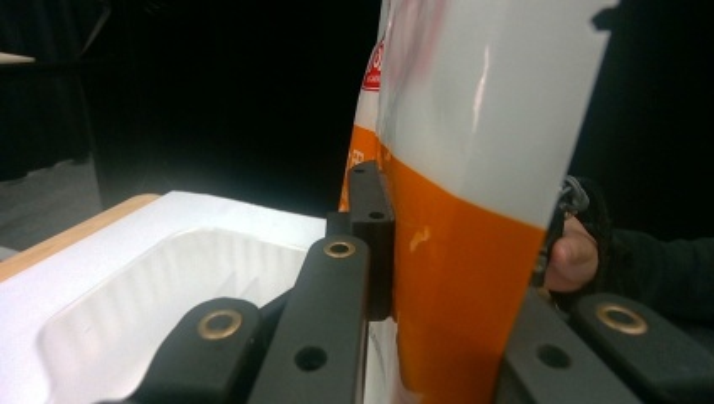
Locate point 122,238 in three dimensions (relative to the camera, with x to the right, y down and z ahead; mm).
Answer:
(-281, 43, 434)

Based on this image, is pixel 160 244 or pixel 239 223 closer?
pixel 160 244

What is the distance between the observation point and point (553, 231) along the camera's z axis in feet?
1.02

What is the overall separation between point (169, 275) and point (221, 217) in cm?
22.3

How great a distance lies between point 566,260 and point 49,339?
14.54 inches

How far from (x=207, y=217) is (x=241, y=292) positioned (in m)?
0.23

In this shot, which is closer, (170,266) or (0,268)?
(170,266)

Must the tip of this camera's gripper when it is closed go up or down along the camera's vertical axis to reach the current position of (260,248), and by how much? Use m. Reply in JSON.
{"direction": "down", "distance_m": 0.033}

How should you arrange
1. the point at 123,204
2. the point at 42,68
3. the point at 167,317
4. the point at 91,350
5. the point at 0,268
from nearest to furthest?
the point at 91,350, the point at 167,317, the point at 0,268, the point at 123,204, the point at 42,68

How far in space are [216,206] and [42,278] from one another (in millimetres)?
211

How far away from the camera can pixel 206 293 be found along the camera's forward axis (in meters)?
0.30

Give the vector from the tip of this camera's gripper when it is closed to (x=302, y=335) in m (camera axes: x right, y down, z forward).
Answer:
(-0.018, 0.018, -0.056)

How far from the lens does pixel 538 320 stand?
60mm

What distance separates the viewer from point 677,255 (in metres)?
0.35

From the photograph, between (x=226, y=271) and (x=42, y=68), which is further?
(x=42, y=68)

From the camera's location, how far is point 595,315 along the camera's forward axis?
0.06m

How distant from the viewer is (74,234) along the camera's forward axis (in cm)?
44.7

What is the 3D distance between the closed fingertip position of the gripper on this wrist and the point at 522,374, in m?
0.07

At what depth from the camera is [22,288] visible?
345 mm

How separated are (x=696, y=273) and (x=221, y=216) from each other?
53.3cm

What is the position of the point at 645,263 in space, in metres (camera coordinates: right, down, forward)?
(0.269, 0.057, 0.338)

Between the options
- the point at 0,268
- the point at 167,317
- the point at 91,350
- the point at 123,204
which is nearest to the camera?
the point at 91,350

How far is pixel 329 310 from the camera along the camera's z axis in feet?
0.20

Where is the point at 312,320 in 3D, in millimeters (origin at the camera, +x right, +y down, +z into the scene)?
(-7, 19, 59)

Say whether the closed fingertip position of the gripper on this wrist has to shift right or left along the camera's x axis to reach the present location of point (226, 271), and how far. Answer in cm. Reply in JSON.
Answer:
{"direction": "left", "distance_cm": 11.6}

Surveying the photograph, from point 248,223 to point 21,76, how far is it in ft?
3.37

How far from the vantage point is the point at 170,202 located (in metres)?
0.52
